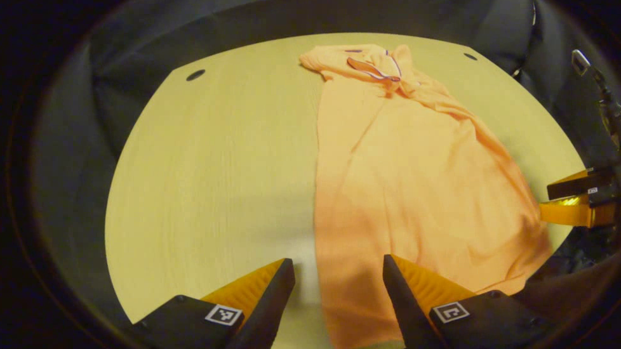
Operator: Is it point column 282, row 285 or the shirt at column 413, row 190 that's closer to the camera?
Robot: That would be point column 282, row 285.
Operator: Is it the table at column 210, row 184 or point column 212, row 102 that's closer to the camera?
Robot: That would be the table at column 210, row 184.
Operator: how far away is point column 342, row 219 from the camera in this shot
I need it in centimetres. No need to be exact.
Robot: It's about 20 centimetres away.
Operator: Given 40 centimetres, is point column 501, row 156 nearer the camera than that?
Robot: yes
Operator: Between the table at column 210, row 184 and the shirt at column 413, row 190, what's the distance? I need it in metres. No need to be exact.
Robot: It's about 0.25 metres.
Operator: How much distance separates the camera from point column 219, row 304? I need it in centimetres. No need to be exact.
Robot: Roughly 7 centimetres.
